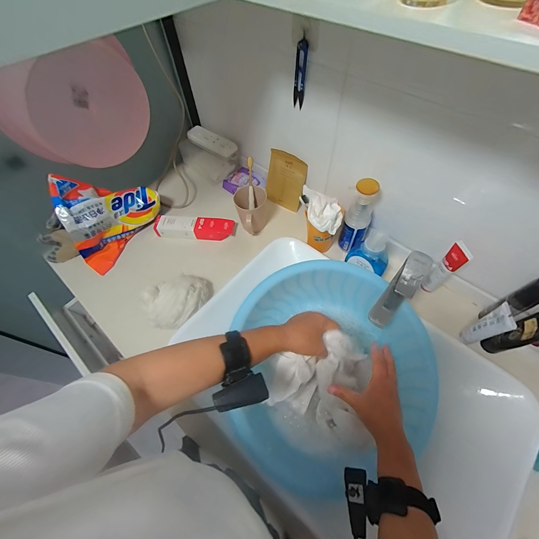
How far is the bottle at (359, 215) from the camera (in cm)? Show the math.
Edges: (371, 178), (346, 253)
Real span ≈ 17.9 cm
Span in pixels = √((371 − 346)² + (253 − 178)²) = 79 px
Focal length ≈ 270 px
Distance = focal length × real span / span in pixels = 270 × 17.9 / 79 = 61.2 cm
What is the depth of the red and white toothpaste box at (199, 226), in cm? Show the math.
Edges: (153, 226), (235, 229)
Real span ≈ 22.7 cm
Span in pixels = √((235 − 153)² + (229 − 226)²) = 82 px
Distance = focal length × real span / span in pixels = 270 × 22.7 / 82 = 74.7 cm
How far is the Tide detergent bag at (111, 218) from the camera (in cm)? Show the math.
Edges: (53, 210), (160, 210)
Real span ≈ 27.9 cm
Span in pixels = 160 − 53 = 107 px
Distance = focal length × real span / span in pixels = 270 × 27.9 / 107 = 70.4 cm
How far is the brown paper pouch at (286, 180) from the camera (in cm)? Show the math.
Edges: (291, 154), (283, 207)
Real span ≈ 15.1 cm
Span in pixels = √((291 − 283)² + (207 − 154)²) = 54 px
Distance = focal length × real span / span in pixels = 270 × 15.1 / 54 = 75.5 cm
